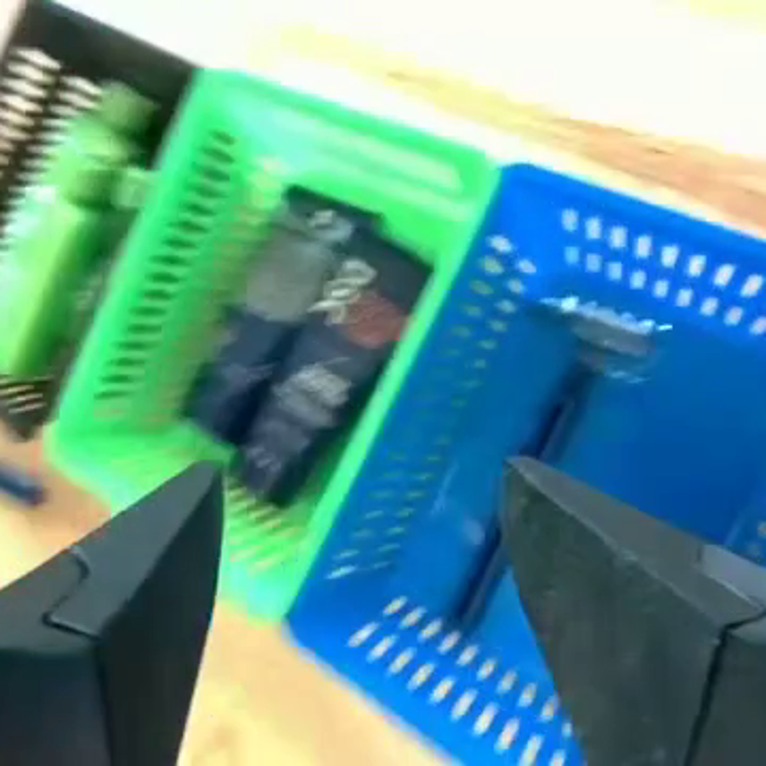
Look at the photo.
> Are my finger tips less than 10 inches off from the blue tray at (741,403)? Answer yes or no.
Yes
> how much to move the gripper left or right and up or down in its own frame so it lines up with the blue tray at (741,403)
4.7 inches to the right, then 0.9 inches down
